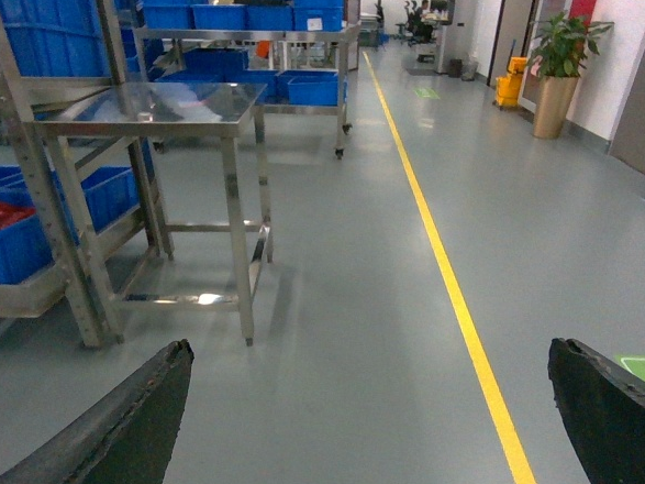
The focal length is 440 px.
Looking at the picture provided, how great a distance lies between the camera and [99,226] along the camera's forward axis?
5.730ft

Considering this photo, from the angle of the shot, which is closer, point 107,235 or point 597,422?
point 597,422

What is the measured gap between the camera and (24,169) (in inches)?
46.96

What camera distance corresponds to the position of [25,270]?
4.293 feet

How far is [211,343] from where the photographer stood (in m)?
1.561

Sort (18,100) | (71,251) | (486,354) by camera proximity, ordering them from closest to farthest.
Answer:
1. (18,100)
2. (71,251)
3. (486,354)

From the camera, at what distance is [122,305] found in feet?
4.839

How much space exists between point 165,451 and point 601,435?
0.279 ft

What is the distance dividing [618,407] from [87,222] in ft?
4.831

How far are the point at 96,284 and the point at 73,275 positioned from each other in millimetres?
80

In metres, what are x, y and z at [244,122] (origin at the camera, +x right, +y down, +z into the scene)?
(-0.218, -0.332, 1.248)

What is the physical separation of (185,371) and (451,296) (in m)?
1.842

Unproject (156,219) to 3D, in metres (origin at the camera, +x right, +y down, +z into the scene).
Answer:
(-0.729, -0.097, 1.950)

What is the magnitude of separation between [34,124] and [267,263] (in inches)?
43.02

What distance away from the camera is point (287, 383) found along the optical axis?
1400 millimetres

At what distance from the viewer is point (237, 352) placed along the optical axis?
152.6 centimetres

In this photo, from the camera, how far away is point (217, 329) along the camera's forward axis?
163.1 cm

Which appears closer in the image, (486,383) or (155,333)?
(486,383)

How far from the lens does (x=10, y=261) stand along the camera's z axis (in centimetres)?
124.5

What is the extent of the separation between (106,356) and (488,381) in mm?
1285

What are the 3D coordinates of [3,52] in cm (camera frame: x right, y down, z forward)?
(-76.1, -45.3, 107.9)

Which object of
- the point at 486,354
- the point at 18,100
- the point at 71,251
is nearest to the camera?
the point at 18,100
